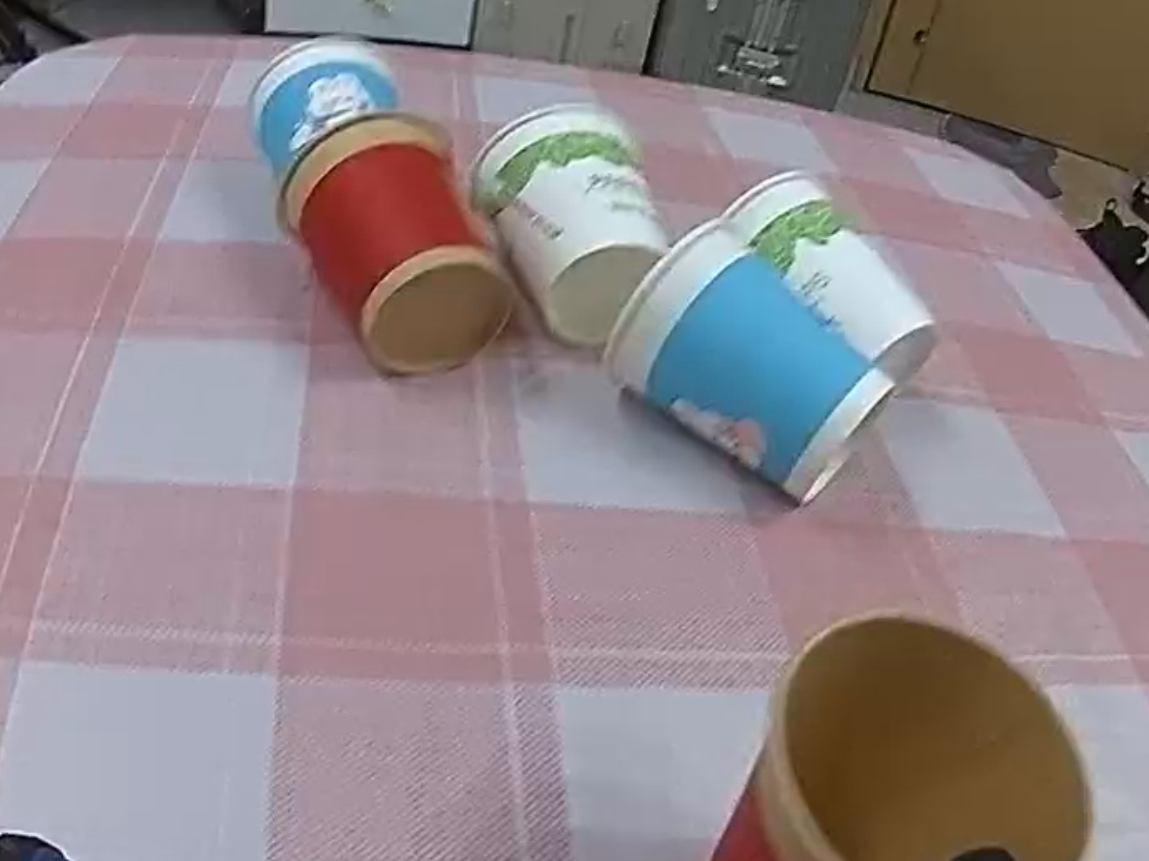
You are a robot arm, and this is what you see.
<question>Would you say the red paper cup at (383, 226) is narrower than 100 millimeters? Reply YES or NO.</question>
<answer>YES</answer>
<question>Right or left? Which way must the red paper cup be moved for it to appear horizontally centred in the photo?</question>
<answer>right</answer>
